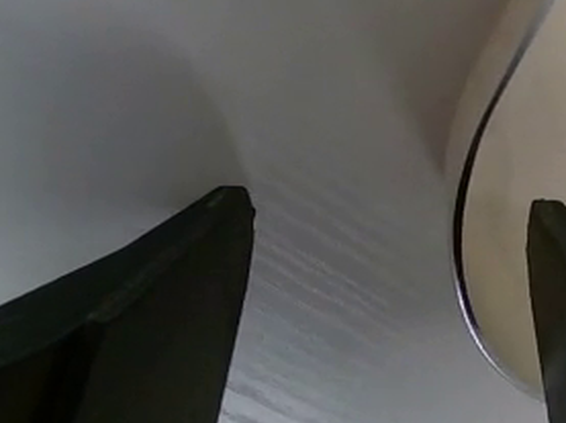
Give the depth of the point at (43,11) relative to the camera. In m, please. No need to be exact. Reply in plain English.
That's 0.13 m.
Would you say the point at (72,229) sits under 0.065 m away from the camera? True or false?
false
More than 0.05 m between the camera and the point at (107,407)? True or false?
true
The point at (215,301) is how far from the camera in m? No need to be exact. Reply in plain English.
Roughly 0.13 m.
